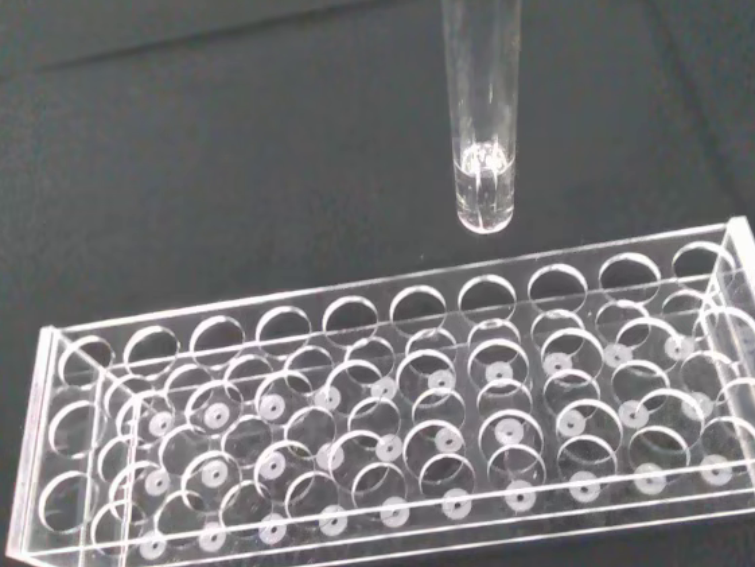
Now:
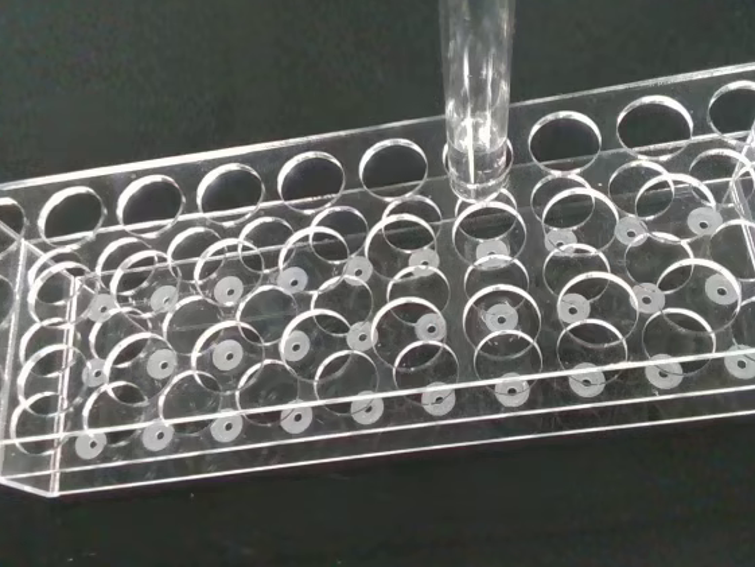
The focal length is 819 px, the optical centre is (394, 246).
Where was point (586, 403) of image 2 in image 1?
[584, 508]
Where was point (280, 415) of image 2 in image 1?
[320, 521]
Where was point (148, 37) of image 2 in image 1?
[200, 183]
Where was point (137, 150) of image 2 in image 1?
[191, 282]
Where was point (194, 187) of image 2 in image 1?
[253, 326]
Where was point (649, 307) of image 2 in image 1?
[635, 422]
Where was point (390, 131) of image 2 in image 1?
[415, 279]
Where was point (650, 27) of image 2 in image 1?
[629, 177]
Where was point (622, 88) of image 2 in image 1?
[602, 246]
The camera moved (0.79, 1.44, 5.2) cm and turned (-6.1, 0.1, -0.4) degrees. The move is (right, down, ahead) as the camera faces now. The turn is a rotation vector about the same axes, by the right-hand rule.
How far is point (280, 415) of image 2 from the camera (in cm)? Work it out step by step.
In image 1: (320, 521)
Lens distortion: small
Corrected for the turn = (320, 521) rotated by (6.1, -0.1, 0.4) degrees = (319, 427)
Disparity in x = 319 − 280 = 39 px
Pixels from centre = 319 − 394 = -75 px
Depth = (focal length × move right − pixels from centre × move ahead) ÷ disparity = (819 × 0.79 − (-75) × 5.2) ÷ 39 = (647.01 − (-390)) ÷ 39 = 1037.01 ÷ 39 = 26.6 cm
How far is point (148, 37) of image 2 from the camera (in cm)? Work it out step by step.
In image 1: (200, 183)
Lens distortion: small
Corrected for the turn = (200, 183) rotated by (6.1, -0.1, 0.4) degrees = (196, 93)
Disparity in y = 93 − 37 = 56 px
Pixels from centre = 93 − 246 = -153 px
Depth = (focal length × move down − pixels from centre × move ahead) ÷ disparity = (819 × 1.44 − (-153) × 5.2) ÷ 56 = (1179.36 − (-795.6)) ÷ 56 = 1974.96 ÷ 56 = 35.3 cm
